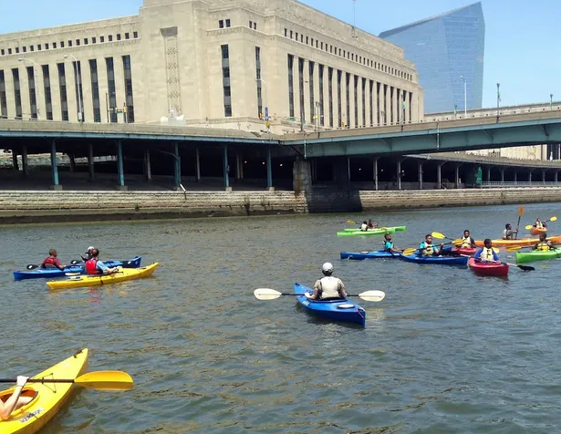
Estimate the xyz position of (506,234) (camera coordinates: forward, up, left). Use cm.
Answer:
(3293, -97, -1220)

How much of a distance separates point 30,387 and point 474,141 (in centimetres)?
5741

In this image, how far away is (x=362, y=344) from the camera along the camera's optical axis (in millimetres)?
13128

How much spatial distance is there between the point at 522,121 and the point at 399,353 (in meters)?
50.0

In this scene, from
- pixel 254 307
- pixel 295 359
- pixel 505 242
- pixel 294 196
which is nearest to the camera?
pixel 295 359

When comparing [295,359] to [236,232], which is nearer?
[295,359]

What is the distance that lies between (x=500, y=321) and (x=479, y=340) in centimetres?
206

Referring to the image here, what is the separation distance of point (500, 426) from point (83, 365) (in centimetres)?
697

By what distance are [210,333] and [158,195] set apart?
149 ft

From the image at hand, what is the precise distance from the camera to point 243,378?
1091 cm

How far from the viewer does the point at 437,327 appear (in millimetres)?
14276

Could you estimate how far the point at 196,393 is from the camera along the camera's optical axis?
401 inches

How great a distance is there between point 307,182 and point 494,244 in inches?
1655

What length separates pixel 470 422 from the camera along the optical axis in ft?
28.9

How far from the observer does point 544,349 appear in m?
12.3

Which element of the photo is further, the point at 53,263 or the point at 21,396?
the point at 53,263

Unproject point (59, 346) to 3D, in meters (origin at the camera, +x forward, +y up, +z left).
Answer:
(13.16, -2.85, 4.88)

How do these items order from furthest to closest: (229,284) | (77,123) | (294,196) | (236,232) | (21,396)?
(294,196) → (77,123) → (236,232) → (229,284) → (21,396)

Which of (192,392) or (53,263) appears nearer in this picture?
(192,392)

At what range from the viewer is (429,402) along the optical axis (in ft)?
31.3

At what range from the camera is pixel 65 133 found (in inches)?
2177

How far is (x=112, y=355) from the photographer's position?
12.5 meters

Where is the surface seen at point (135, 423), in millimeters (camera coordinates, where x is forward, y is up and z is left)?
(9059, -3146, 2209)
